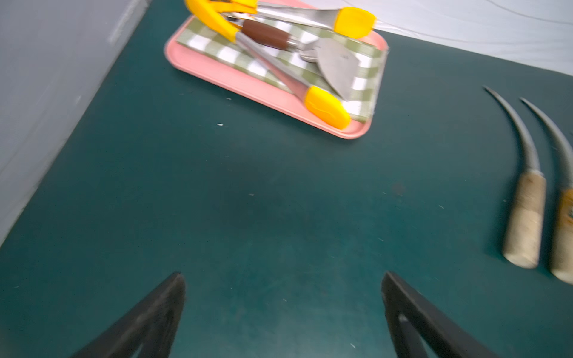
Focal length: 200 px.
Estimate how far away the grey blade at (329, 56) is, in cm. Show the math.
Physical span: about 8.1 cm
Opposite edges: (317, 42), (353, 82)
Apparent span = sqrt((353 - 317)^2 + (82 - 42)^2) = 54 px
Depth = focal length * physical span / apparent span = 200 * 8.1 / 54 = 30.0 cm
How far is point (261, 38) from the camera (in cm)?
29.2
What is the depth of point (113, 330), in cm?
6.5
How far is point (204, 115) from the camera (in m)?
0.263
